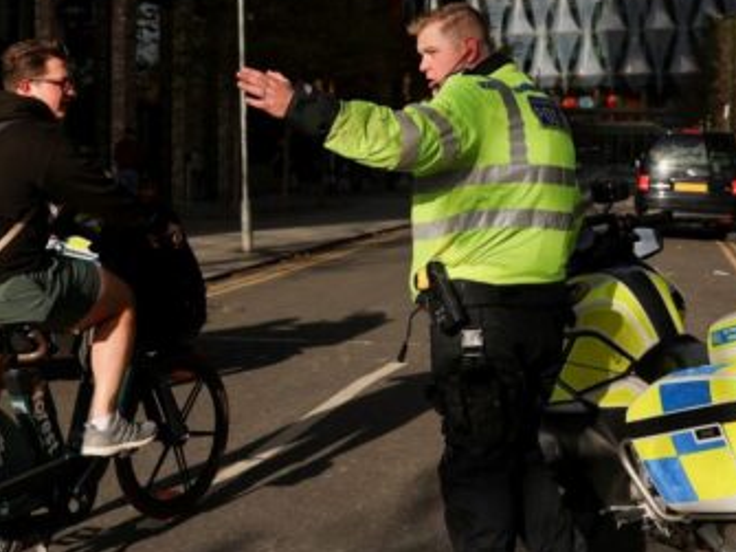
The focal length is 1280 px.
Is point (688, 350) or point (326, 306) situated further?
point (326, 306)

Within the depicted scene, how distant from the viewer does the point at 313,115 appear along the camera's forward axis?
349cm

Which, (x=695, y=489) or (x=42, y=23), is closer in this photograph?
(x=695, y=489)

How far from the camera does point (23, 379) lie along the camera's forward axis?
450 cm

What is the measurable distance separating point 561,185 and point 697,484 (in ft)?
3.35

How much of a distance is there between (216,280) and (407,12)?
51912 mm

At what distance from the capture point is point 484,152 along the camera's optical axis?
3880 millimetres

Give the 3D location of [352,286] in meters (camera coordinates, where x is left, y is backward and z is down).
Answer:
(0.18, -15.32, 0.13)

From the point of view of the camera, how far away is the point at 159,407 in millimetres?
5341

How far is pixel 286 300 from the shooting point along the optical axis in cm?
1391

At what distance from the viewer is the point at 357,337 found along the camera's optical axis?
10983 millimetres

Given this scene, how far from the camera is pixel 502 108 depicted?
12.8 ft

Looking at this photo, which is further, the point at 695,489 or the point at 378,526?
the point at 378,526

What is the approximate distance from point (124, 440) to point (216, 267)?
13.0 metres

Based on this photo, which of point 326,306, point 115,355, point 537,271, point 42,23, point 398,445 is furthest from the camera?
point 42,23

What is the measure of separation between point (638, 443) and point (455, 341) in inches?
27.9

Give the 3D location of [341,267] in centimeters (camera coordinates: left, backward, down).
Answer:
(38, -1827, -13)

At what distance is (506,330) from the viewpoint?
3.92 metres

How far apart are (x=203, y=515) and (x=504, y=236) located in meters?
2.27

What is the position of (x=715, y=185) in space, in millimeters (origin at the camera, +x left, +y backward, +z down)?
(-6555, -23947, -1702)

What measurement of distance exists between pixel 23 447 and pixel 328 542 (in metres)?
1.30

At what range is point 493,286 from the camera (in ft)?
12.9

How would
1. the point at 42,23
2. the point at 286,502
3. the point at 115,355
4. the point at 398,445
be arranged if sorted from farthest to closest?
the point at 42,23, the point at 398,445, the point at 286,502, the point at 115,355
